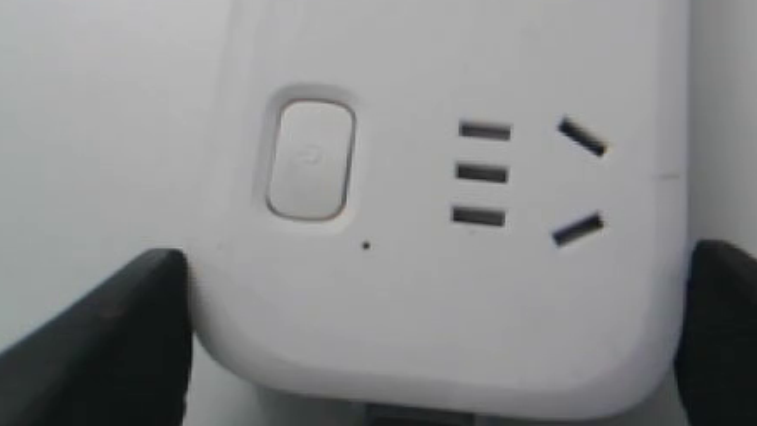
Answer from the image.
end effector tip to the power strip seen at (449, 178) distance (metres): 0.027
